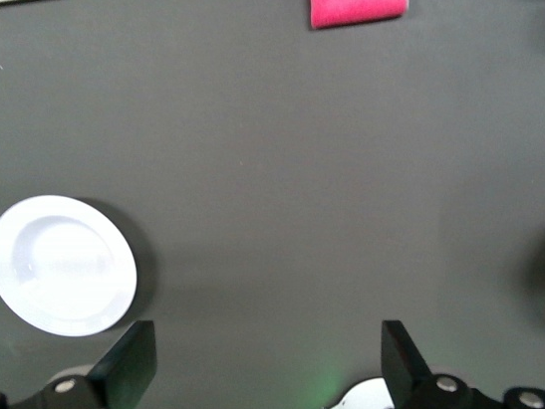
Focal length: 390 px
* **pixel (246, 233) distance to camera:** 57 cm
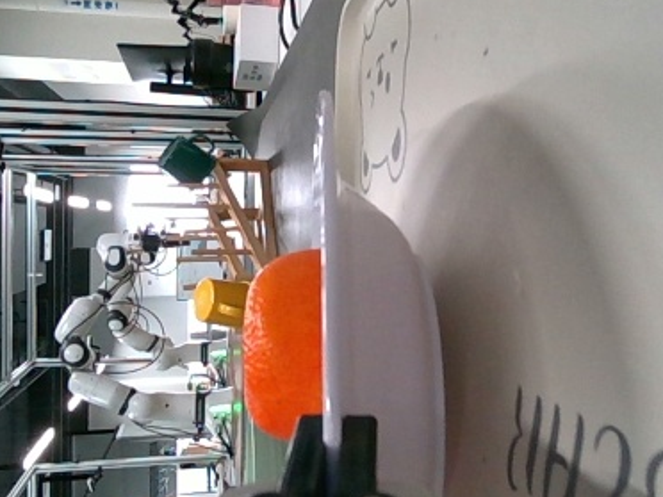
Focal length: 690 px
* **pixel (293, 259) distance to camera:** 23 cm
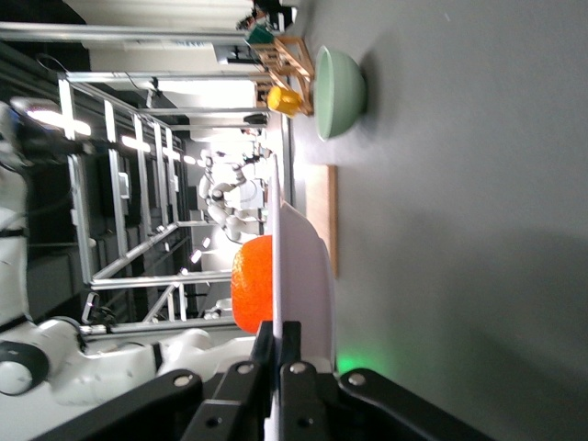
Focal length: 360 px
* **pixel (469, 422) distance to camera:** 28 cm
